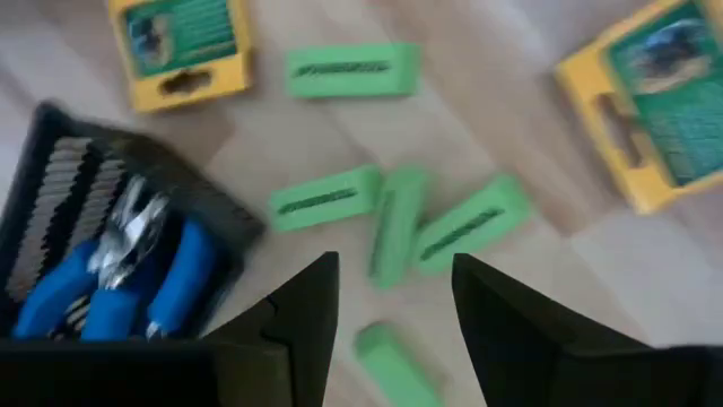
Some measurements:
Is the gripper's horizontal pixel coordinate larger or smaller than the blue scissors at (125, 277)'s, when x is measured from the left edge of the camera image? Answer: larger
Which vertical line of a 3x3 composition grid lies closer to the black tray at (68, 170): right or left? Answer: left
